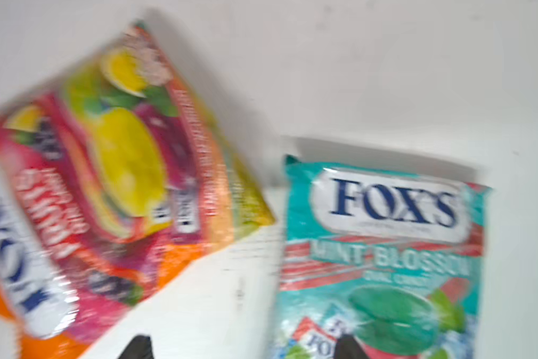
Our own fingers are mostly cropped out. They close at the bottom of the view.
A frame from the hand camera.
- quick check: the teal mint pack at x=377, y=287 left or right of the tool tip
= right
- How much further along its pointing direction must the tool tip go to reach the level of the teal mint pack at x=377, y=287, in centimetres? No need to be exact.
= 8
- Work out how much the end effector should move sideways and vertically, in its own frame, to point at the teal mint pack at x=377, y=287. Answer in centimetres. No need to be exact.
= 7 right; 6 down
